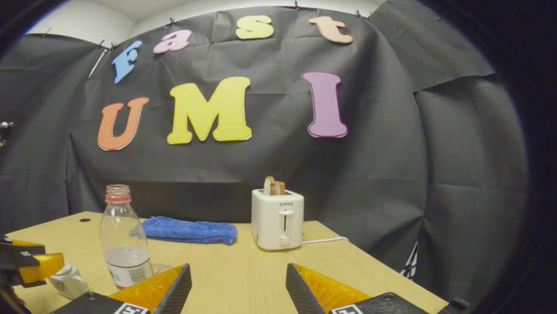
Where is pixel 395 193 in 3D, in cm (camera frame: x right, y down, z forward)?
(45.9, 13.4, 63.0)

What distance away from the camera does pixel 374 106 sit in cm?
69.4

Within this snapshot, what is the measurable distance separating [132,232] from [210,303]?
0.197m

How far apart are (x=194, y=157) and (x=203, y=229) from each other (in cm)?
32.0

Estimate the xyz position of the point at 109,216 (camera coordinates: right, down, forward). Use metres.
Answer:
(-0.176, 0.066, 0.134)

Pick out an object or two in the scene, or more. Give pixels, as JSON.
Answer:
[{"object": "water bottle", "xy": [124, 245]}]

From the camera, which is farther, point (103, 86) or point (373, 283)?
point (103, 86)

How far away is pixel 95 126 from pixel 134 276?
1.176 m

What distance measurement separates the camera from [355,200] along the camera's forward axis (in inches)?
26.21

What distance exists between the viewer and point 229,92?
2.454ft

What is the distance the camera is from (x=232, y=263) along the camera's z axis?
0.371 meters

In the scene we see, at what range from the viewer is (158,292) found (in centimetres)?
6.9

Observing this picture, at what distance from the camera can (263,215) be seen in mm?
464

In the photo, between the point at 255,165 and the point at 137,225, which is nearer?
the point at 137,225

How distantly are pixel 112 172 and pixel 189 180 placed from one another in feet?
1.523

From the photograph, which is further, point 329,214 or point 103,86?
point 103,86

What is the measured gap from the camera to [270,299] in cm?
23.8

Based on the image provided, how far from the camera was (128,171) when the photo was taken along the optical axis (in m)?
0.683
